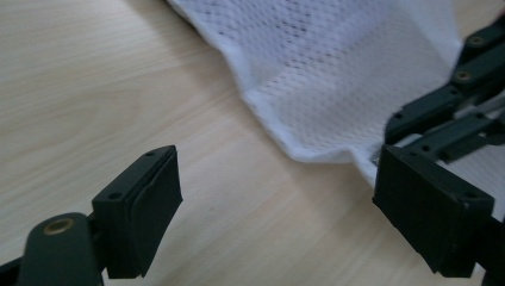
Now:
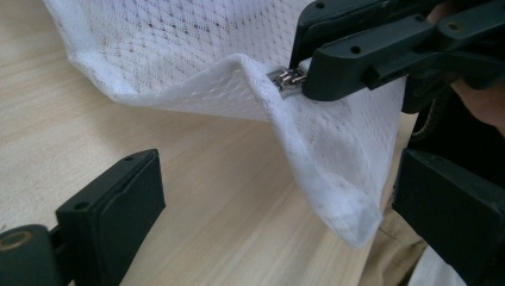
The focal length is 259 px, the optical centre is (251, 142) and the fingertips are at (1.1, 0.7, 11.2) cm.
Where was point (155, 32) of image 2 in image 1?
[291, 70]
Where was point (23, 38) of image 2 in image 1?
[208, 86]
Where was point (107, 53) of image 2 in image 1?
[262, 91]
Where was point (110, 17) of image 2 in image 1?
[263, 63]
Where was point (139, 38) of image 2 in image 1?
[282, 77]
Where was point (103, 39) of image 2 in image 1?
[258, 80]
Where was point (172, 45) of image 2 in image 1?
[305, 80]
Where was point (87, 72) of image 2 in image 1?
[252, 108]
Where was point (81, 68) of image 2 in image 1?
[249, 105]
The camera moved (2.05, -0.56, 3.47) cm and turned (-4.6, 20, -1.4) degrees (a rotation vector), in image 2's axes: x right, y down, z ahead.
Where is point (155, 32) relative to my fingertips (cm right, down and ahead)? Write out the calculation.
Same point in image 1: (291, 70)
Lens distortion: small
Corrected for the turn = (291, 70) rotated by (4.6, -20, 1.4) degrees = (202, 46)
Disparity in x = 202 - 155 = 47 px
Pixels from centre = 202 - 251 = -49 px
Depth = (focal length · move right - pixels from centre · move ahead) / disparity = (259 · 2.05 - (-49) · 3.47) / 47 = (530.95 - (-170.03)) / 47 = 700.98 / 47 = 14.9 cm
Right of the camera = (x - centre x) · depth / focal length = (155 - 251) · 14.9 / 259 = -5.5 cm
Down from the camera = (y - centre y) · depth / focal length = (32 - 142) · 14.9 / 259 = -6.3 cm
From the fingertips = (right, down, depth) - fingertips = (-5.5, -6.3, 14.9) - (1.1, 0.7, 11.2) = (-6.6, -7.0, 3.7) cm
Would closing now pinch that exact spot? no
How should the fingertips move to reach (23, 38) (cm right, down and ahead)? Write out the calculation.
Same point in image 1: (208, 86)
Lens distortion: small
Corrected for the turn = (208, 86) rotated by (4.6, -20, 1.4) degrees = (105, 52)
Disparity in x = 105 - 23 = 82 px
Pixels from centre = 105 - 251 = -146 px
Depth = (focal length · move right - pixels from centre · move ahead) / disparity = (259 · 2.05 - (-146) · 3.47) / 82 = (530.95 - (-506.62)) / 82 = 1037.57 / 82 = 12.7 cm
Right of the camera = (x - centre x) · depth / focal length = (23 - 251) · 12.7 / 259 = -11.2 cm
Down from the camera = (y - centre y) · depth / focal length = (38 - 142) · 12.7 / 259 = -5.1 cm
From the fingertips = (right, down, depth) - fingertips = (-11.2, -5.1, 12.7) - (1.1, 0.7, 11.2) = (-12.3, -5.8, 1.5) cm
Would closing now pinch that exact spot? no
